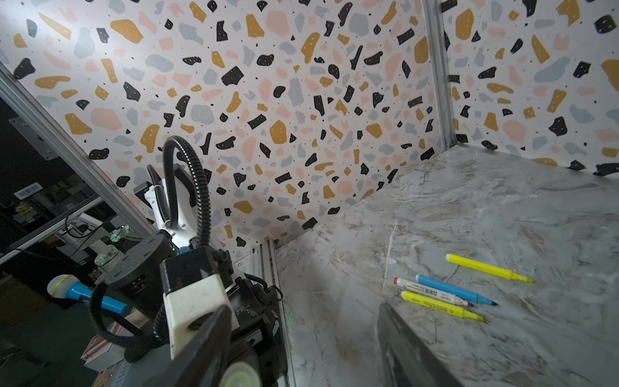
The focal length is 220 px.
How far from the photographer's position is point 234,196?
2.298 feet

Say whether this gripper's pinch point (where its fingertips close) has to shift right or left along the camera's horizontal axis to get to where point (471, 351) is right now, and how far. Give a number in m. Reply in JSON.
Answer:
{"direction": "right", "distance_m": 0.250}

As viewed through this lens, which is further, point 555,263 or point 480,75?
point 480,75

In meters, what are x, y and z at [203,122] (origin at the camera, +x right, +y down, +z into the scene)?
(-0.287, -0.182, 0.613)

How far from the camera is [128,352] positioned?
610 mm

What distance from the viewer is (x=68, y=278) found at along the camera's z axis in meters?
0.538

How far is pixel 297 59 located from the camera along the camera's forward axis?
0.614 metres

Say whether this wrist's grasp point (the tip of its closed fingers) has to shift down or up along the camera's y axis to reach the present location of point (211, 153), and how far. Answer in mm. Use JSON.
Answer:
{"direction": "up", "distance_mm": 156}

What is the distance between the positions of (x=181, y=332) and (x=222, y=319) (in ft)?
0.185

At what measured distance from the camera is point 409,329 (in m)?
0.076

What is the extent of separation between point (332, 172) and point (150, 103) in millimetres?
554

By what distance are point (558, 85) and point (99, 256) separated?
1703 mm

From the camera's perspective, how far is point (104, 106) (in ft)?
1.781

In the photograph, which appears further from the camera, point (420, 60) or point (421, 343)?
point (420, 60)

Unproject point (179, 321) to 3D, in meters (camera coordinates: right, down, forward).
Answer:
(-0.068, 0.066, 0.118)

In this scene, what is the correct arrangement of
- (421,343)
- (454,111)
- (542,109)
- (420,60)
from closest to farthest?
1. (421,343)
2. (542,109)
3. (420,60)
4. (454,111)

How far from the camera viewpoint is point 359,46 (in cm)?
63.5

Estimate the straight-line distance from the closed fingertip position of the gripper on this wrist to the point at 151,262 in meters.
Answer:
0.174

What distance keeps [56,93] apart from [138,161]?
0.207 metres

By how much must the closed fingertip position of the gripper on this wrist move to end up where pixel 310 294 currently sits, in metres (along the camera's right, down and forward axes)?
(0.015, 0.182, 0.431)

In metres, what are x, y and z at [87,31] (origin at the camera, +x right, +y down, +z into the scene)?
(-0.495, -0.341, 0.493)

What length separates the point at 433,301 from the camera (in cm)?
38.6

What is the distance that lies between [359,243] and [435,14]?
2.131 feet

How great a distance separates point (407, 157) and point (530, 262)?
1.555 ft

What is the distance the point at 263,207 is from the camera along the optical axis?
0.735 m

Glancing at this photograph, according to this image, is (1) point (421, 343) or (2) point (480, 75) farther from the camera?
(2) point (480, 75)

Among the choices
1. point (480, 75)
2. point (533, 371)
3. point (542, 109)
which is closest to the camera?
point (533, 371)
